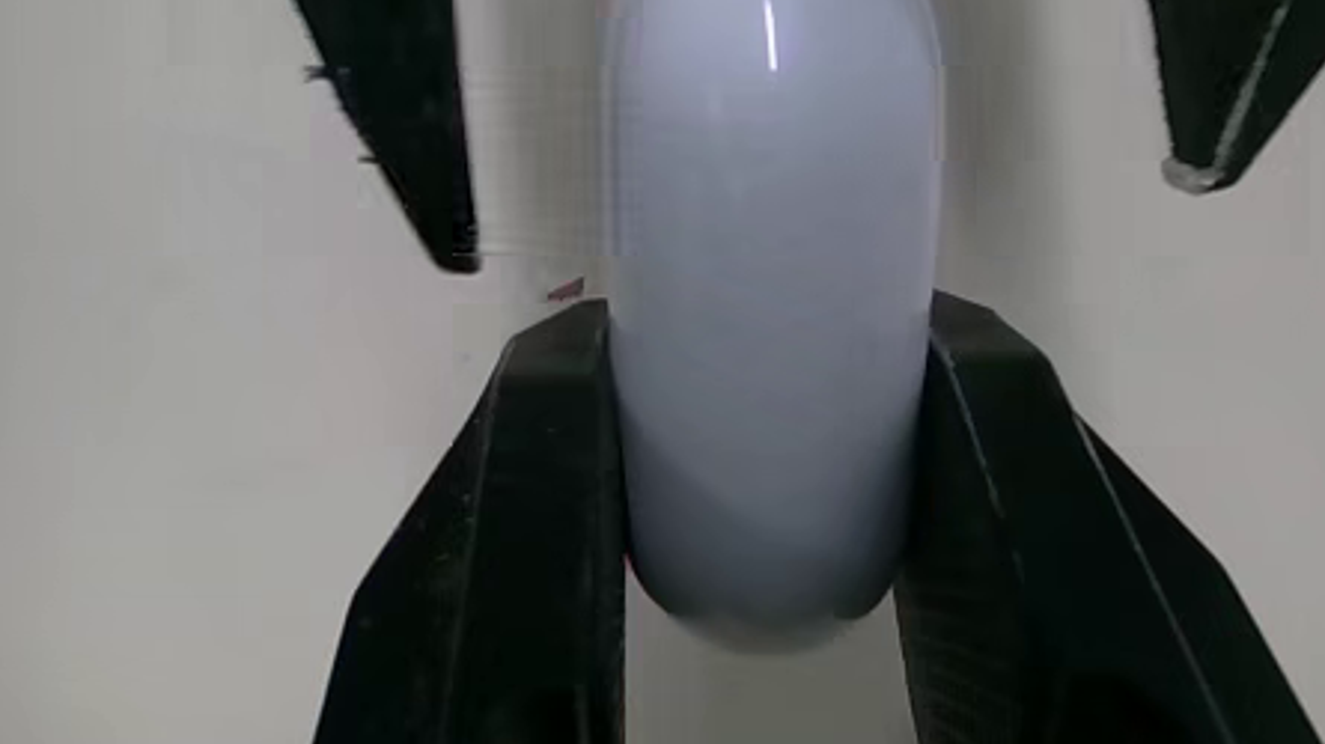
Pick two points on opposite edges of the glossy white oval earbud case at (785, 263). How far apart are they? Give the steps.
True span ≈ 2.1 cm
Edges: (614, 263), (933, 263)
Span in the image = 933 - 614 = 319 px
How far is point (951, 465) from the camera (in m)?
0.072
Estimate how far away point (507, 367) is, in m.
0.079
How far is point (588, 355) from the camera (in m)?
0.078
